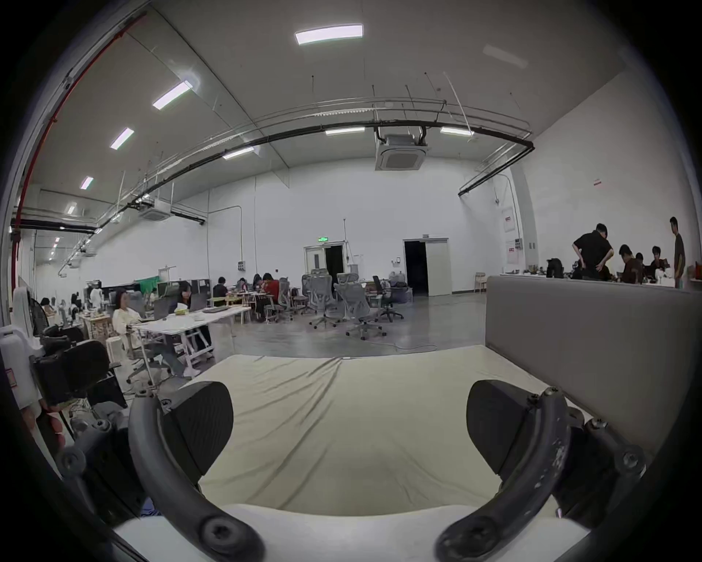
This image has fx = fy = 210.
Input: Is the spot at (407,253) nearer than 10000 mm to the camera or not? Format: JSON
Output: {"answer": true}
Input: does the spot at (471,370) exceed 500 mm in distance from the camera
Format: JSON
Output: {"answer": true}
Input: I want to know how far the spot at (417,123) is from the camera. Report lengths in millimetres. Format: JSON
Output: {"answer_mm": 2968}
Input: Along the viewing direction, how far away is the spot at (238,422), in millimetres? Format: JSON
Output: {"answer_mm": 678}
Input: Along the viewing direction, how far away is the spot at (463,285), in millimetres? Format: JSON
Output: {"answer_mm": 6601}
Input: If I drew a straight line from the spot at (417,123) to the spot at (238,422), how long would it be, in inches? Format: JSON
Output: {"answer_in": 177.1}
